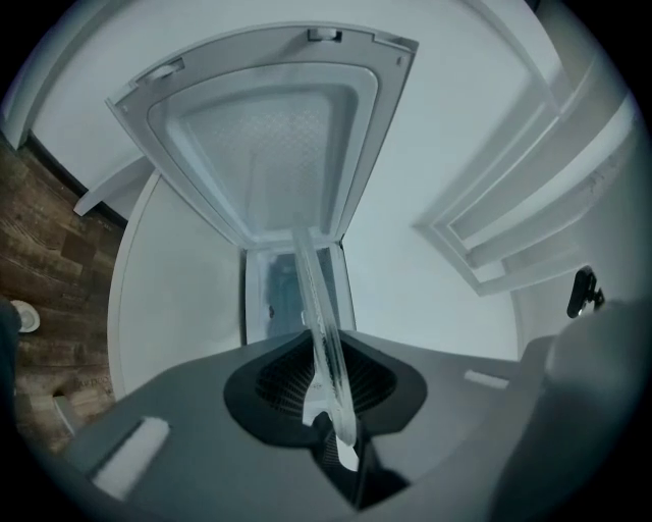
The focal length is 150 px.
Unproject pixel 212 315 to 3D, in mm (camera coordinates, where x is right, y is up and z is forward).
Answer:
(-182, -95, 211)

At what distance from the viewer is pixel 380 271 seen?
0.71 meters

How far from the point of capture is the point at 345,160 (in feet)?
0.50

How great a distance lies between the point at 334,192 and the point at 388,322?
2.068ft

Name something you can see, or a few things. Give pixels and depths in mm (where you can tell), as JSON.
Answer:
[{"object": "door", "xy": [265, 132], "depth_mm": 114}, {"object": "plate", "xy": [317, 306]}]

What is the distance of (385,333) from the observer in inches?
23.72

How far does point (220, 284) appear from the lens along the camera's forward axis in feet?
0.80

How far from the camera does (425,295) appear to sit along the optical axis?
693 millimetres

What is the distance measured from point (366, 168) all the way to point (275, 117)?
0.369 ft

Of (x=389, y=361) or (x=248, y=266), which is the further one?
(x=248, y=266)

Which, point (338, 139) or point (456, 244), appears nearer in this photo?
point (338, 139)

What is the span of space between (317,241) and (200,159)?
24.8cm

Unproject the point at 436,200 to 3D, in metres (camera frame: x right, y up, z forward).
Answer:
(0.561, 0.285, 0.640)

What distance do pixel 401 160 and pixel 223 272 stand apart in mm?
591

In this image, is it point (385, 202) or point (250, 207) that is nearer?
point (250, 207)

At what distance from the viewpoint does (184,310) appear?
156 mm

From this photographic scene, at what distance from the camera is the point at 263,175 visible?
0.536 feet

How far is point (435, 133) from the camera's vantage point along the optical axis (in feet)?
1.05
